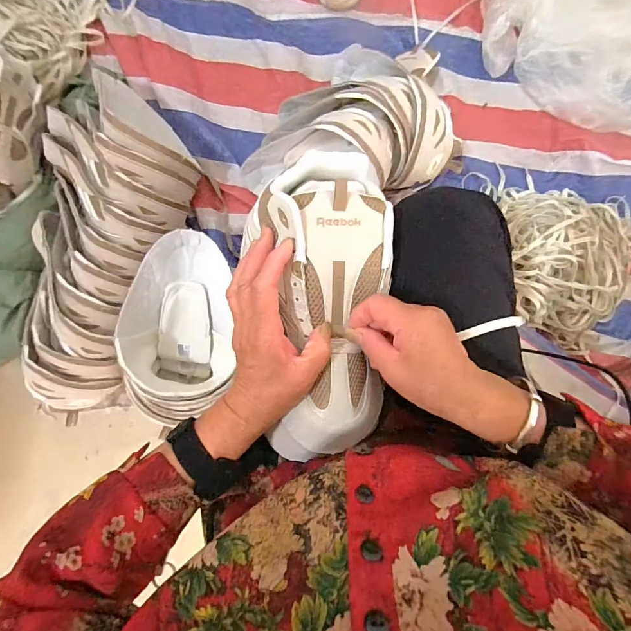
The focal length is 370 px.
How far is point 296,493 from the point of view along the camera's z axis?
0.235m

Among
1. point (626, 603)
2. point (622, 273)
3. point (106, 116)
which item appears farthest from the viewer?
point (622, 273)

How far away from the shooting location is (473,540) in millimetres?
207

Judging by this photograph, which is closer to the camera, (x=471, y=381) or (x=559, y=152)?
(x=471, y=381)

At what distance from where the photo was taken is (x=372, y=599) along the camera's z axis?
18.7cm

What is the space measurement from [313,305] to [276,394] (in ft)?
0.269

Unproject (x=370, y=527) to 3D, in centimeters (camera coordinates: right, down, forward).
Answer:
(3.2, 12.5, 21.7)

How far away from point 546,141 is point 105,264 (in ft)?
2.581

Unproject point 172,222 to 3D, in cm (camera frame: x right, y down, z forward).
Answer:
(-24.1, -15.7, 62.9)

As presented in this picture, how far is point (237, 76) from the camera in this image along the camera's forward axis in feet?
2.316

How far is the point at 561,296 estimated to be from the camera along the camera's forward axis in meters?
0.614

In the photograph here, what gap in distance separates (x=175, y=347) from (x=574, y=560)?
598 millimetres

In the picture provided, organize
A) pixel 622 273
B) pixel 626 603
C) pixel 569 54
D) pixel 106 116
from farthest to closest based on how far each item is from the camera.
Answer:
pixel 622 273
pixel 569 54
pixel 106 116
pixel 626 603

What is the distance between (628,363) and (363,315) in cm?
65.3

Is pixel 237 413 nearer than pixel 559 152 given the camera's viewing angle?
Yes

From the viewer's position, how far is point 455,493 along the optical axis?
22.5 cm

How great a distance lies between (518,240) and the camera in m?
0.608

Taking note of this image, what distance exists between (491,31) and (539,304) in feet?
1.531

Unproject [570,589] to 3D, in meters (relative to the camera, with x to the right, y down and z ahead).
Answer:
(0.131, 0.141, 0.189)

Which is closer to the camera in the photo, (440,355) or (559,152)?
(440,355)

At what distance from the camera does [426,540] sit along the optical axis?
0.212 metres

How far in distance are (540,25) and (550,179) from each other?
249mm

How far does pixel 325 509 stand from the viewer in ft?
0.760
